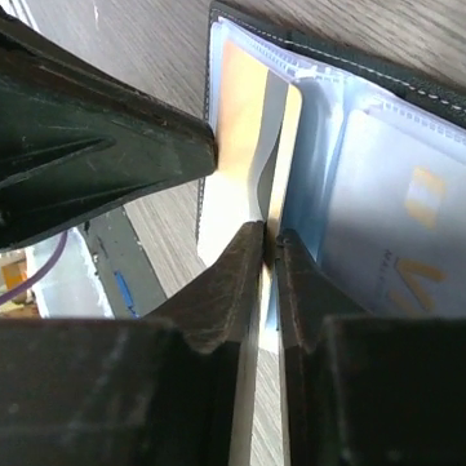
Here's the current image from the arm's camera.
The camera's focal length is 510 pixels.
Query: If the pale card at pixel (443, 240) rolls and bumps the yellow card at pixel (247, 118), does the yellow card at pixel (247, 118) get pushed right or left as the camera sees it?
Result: left
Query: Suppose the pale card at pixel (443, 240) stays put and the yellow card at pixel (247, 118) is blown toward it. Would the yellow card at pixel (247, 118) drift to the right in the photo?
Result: yes
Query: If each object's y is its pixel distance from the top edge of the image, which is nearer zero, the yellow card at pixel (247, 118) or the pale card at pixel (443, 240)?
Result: the yellow card
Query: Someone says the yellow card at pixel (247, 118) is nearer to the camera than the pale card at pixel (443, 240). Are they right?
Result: no
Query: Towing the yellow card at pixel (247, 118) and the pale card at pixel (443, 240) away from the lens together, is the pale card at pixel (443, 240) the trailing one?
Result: yes
